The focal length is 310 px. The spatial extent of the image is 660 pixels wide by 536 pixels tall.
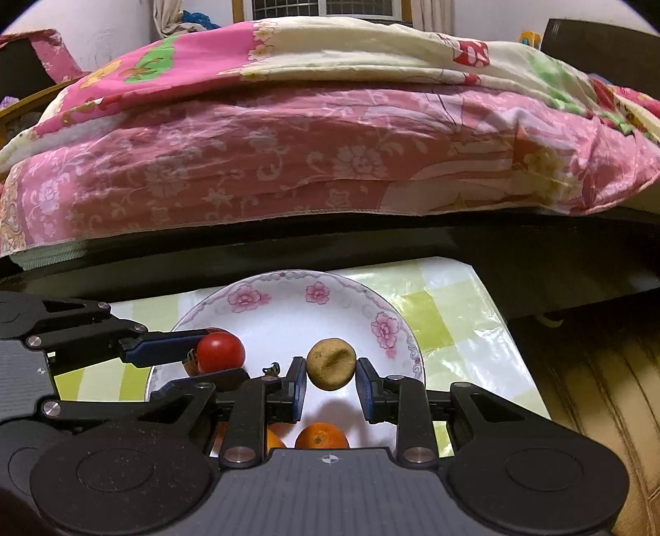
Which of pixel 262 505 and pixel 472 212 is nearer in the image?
pixel 262 505

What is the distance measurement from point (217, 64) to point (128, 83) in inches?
4.98

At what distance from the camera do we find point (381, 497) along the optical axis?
0.045 m

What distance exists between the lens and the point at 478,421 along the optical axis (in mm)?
66

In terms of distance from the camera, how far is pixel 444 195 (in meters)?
0.249

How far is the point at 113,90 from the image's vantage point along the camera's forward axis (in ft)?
0.774

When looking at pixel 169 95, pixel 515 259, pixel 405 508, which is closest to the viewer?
pixel 405 508

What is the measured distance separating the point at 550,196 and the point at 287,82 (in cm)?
27.9

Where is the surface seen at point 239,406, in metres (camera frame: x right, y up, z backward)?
(-0.026, -0.032, -0.079)

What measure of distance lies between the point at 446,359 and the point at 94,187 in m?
0.347

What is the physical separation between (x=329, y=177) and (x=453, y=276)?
0.456ft

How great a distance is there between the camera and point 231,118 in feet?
0.695

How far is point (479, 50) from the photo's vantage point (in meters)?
0.238

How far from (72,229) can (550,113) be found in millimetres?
538

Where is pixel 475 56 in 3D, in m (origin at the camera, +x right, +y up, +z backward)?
(0.158, 0.258, -0.234)

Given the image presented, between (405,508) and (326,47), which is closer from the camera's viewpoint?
(405,508)

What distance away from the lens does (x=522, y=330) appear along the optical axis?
0.569 meters

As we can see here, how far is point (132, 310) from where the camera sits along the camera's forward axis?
0.263 meters

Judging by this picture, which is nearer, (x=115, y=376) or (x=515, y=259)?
(x=115, y=376)

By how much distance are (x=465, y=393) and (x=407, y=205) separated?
197 millimetres

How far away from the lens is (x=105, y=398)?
202 millimetres

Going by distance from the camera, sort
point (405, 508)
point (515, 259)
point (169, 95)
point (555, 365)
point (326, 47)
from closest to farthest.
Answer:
1. point (405, 508)
2. point (169, 95)
3. point (326, 47)
4. point (515, 259)
5. point (555, 365)

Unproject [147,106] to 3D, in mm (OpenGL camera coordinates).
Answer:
(-178, 178, -216)
